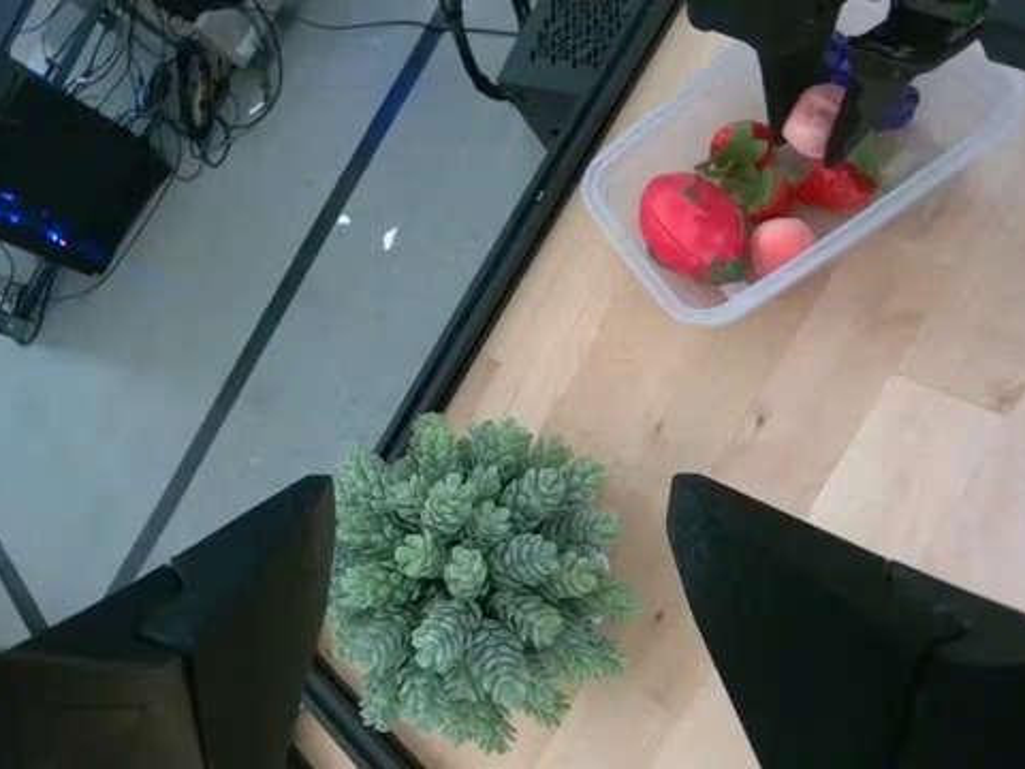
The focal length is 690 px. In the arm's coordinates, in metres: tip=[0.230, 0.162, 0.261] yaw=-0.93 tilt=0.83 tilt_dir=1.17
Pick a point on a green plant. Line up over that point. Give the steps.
Green plant: at (477, 594)
Going straight down, the gripper lands at: (740, 596)
Offset right in the image ≈ -0.083 m
Offset up in the image ≈ -0.003 m
Image right, in the arm's axes = (cos(yaw), sin(yaw)) = (cos(-0.93), sin(-0.93)) = (0.598, -0.802)
Image up, in the arm's axes = (-sin(yaw), cos(yaw)) = (0.802, 0.598)
Move = offset right × image right + offset up × image up = -0.083 × (0.598, -0.802) + (-0.003) × (0.802, 0.598) = (-0.052, 0.065) m
Target = tip + move = (0.230, 0.162) + (-0.052, 0.065) = (0.178, 0.227) m
Length of the move = √((-0.052)² + 0.065²) = 0.083 m
Lined up before moving (within 0.02 m)? 0.083 ≥ 0.02, so no
